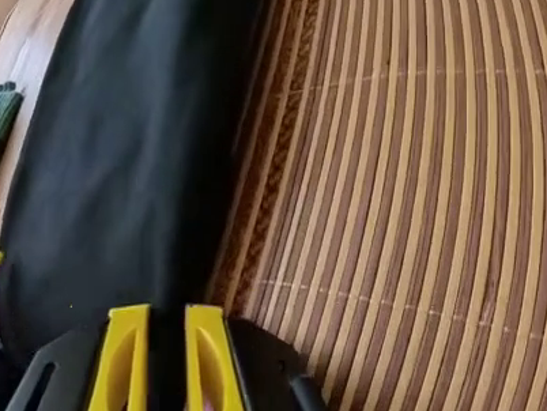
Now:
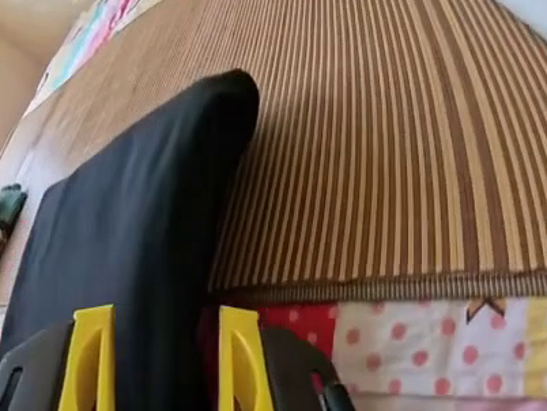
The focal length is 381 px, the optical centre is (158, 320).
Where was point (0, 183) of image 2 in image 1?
out of view
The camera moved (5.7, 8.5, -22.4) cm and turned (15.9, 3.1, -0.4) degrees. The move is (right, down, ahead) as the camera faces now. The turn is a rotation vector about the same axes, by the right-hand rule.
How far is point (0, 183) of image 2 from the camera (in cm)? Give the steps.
Same point in image 1: out of view, so can't triangulate
Estimated depth ≈ 115.6 cm
